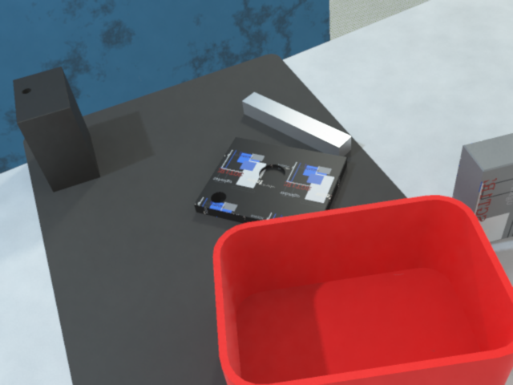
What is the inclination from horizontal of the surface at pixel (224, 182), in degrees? 0
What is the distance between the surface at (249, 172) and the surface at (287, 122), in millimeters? 62
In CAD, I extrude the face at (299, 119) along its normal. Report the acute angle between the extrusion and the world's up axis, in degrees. 0
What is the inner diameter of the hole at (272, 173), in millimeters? 21
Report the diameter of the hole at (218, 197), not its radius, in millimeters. 12
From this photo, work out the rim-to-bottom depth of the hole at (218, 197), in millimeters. 9
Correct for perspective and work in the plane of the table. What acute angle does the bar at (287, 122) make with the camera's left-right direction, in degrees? 42
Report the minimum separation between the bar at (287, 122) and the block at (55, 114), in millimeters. 140
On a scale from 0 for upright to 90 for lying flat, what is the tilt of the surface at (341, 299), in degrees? 90
